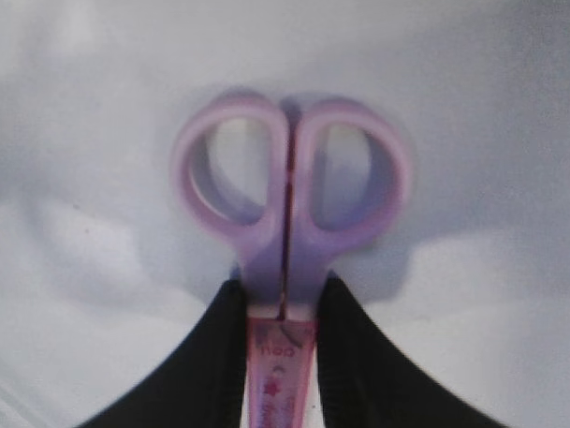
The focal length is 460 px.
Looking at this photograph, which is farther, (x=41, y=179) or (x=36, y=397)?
(x=36, y=397)

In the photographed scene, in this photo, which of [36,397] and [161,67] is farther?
[36,397]

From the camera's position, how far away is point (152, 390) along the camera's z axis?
2.87 inches

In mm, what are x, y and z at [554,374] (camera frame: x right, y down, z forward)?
(69, 41, 119)

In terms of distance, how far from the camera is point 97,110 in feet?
0.325

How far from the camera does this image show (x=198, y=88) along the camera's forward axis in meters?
0.094

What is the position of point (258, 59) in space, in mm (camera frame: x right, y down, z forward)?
(-5, -31, 91)

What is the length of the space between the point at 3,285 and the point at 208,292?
55 millimetres

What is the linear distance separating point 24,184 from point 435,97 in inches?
3.73

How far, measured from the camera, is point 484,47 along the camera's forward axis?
8.6cm

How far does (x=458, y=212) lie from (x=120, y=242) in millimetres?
80

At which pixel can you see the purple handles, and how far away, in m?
(292, 177), 0.098 m

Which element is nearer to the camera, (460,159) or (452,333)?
(460,159)

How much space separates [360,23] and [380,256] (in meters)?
0.052

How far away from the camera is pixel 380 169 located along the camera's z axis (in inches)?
3.80

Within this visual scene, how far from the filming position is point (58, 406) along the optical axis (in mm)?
143

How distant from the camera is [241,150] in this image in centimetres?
9.7

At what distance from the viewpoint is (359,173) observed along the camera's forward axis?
97 millimetres
